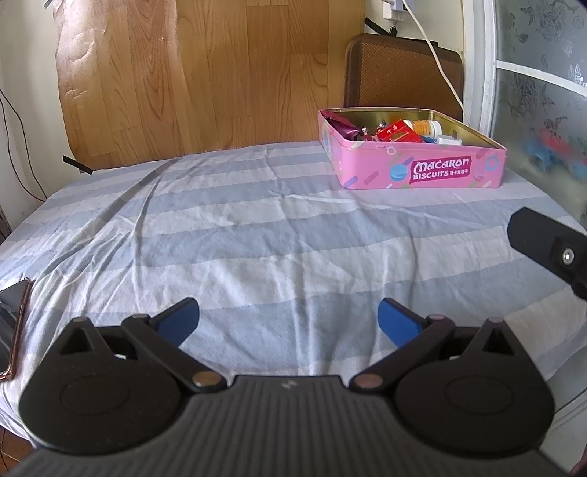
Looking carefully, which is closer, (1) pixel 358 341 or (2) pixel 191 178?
(1) pixel 358 341

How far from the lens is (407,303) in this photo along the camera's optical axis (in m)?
0.207

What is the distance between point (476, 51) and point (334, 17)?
1.407 feet

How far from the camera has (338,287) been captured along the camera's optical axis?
23.1 centimetres

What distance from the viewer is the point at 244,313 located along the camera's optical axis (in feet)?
0.704

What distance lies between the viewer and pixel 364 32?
0.497 meters

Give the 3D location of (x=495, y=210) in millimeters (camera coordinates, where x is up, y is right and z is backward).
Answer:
(36, 305, -311)

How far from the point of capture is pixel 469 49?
50.2 centimetres

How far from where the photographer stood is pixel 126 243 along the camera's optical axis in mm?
303

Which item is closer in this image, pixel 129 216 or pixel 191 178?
pixel 129 216

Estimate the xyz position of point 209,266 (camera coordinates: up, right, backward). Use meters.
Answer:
(-0.031, -0.078, -0.263)

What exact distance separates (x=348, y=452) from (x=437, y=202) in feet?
1.196

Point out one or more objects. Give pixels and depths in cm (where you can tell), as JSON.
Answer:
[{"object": "small white plug", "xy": [449, 140]}, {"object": "red box", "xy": [398, 134], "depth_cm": 41.4}, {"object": "cloth-covered table", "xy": [257, 239], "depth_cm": 29.3}, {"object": "phone", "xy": [13, 330]}, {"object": "orange label", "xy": [426, 127], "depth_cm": 52.0}, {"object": "maroon wrapper", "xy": [339, 125]}]

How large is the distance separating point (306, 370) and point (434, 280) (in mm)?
147

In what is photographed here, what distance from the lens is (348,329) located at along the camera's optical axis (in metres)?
0.196

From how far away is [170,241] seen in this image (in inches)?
11.84

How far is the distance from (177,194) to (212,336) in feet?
0.921

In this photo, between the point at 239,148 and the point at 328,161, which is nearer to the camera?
the point at 328,161
